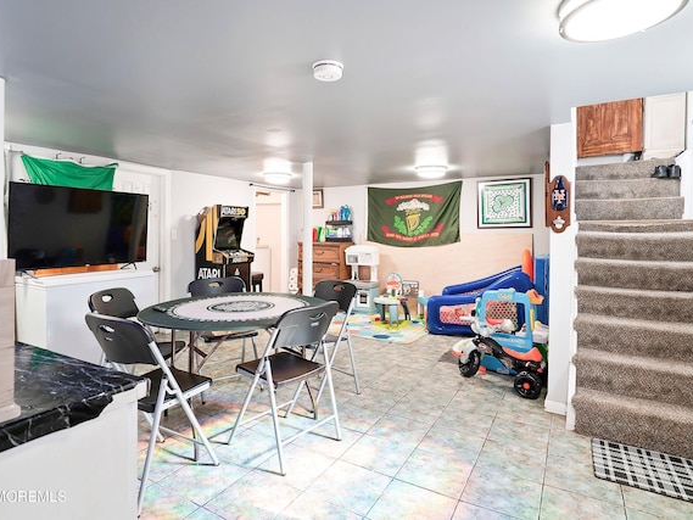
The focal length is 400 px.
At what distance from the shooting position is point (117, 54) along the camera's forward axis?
1.95m

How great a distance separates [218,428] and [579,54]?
3.00m

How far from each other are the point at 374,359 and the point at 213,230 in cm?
281

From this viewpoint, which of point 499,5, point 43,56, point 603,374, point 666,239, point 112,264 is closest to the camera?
point 499,5

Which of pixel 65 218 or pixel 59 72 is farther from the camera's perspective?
pixel 65 218

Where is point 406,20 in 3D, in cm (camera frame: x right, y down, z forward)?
(24, -98, 166)

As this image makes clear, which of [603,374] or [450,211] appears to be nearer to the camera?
[603,374]

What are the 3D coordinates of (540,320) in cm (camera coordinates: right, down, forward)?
(231, 73, 490)

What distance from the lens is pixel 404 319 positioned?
6158 mm

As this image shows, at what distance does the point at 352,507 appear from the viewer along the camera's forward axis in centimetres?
192

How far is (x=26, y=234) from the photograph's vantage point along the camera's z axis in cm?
337

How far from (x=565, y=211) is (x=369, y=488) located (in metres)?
2.42

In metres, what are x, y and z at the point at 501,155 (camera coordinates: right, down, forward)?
(1.72, -1.17, 4.54)

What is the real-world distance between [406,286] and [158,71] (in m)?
5.05

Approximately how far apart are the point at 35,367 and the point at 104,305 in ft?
6.91

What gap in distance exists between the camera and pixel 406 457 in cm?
238

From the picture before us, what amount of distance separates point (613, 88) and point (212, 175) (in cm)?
503

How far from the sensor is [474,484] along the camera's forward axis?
2.14 meters

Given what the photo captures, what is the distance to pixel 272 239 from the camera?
7933mm

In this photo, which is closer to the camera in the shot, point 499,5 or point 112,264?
point 499,5

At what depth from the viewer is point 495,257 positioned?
20.2ft

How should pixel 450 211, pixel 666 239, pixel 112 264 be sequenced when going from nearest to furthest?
pixel 666 239 → pixel 112 264 → pixel 450 211

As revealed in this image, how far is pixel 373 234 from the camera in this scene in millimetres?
7099
